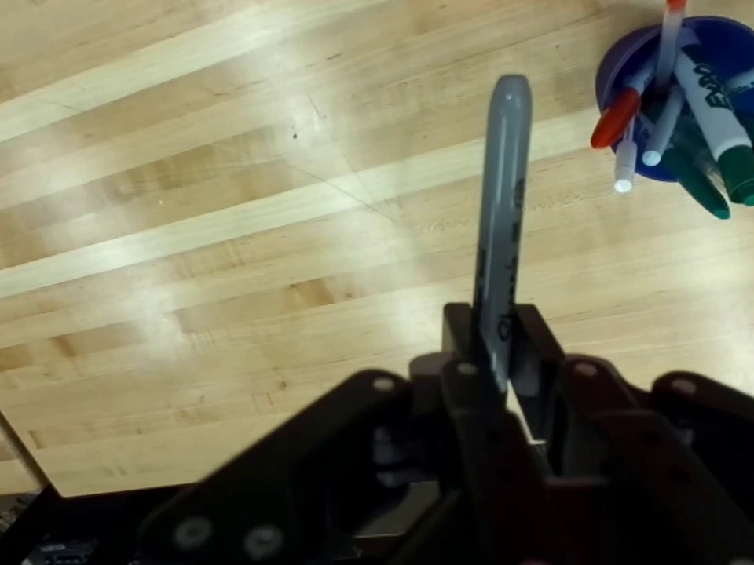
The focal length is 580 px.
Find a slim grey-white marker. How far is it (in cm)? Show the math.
Location: (505, 180)
Edge pixels: (478, 230), (520, 234)
Size in the image = √((520 - 478)² + (234 - 230)²) = 42 px
True size ≈ 1.1 cm
Distance = focal length · true size / size in the image = 580 · 1.1 / 42 = 15.2 cm
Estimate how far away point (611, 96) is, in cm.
30.9
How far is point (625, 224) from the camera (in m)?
0.42
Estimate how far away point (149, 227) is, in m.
0.48
